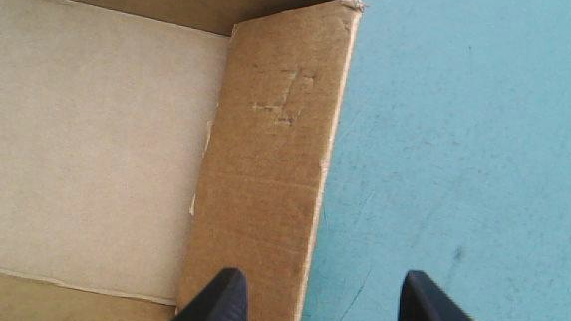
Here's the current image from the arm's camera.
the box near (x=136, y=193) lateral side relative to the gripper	Left.
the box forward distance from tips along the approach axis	176 millimeters.
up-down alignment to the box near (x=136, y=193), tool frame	45 millimeters down.
